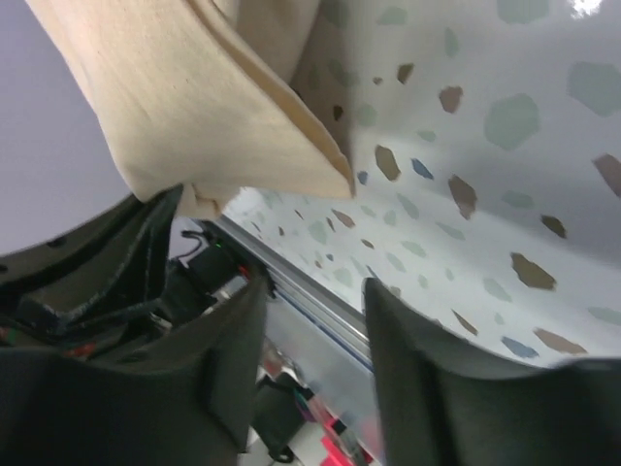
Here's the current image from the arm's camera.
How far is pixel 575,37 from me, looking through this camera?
around 93 mm
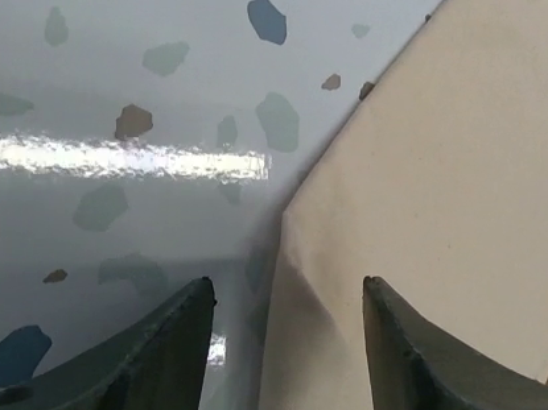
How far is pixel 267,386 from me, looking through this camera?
around 166 mm
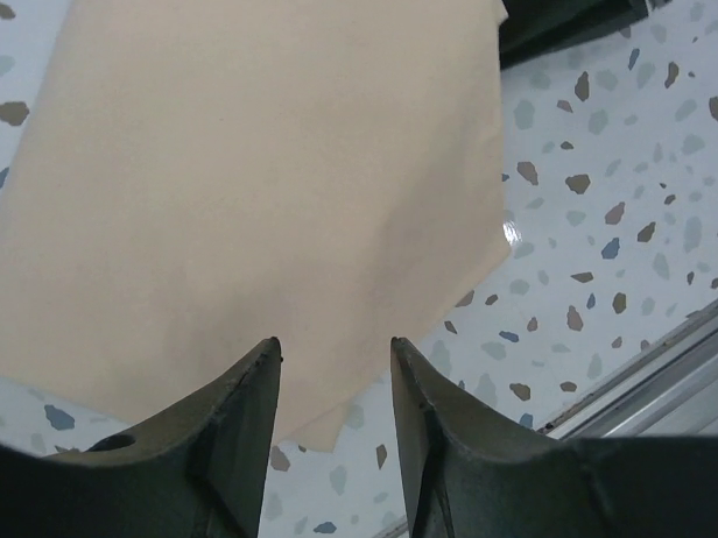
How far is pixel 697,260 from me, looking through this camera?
around 352 mm
